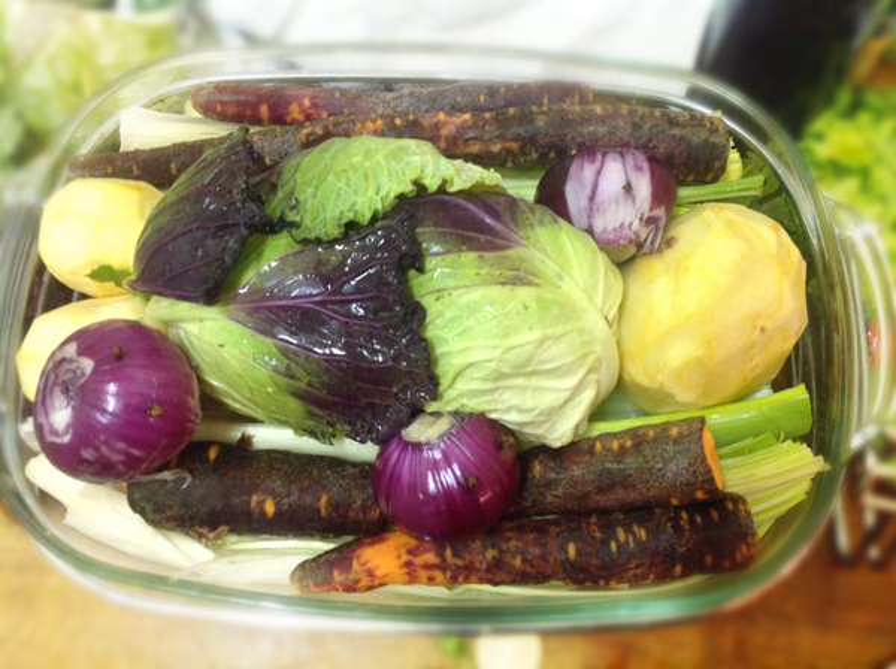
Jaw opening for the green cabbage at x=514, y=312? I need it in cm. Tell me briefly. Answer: Approximately 10.3 centimetres.
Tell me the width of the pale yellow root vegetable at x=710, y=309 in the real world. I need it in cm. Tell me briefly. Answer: Roughly 7.5 centimetres.
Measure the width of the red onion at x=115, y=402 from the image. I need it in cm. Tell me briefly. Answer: 6.3 centimetres or so.
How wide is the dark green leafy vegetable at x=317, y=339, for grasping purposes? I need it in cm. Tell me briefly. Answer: About 8.6 centimetres.
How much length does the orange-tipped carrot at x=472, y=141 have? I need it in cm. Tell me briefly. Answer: I'd say 28.0 centimetres.
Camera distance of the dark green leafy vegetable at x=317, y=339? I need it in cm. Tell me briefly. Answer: I'd estimate 28.4 centimetres.
